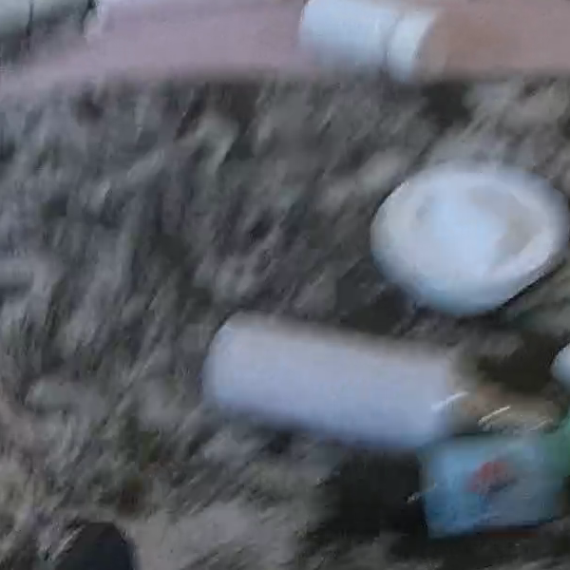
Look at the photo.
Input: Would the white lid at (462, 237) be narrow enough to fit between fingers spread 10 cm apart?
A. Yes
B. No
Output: A
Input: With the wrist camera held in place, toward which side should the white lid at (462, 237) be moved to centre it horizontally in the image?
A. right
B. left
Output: B
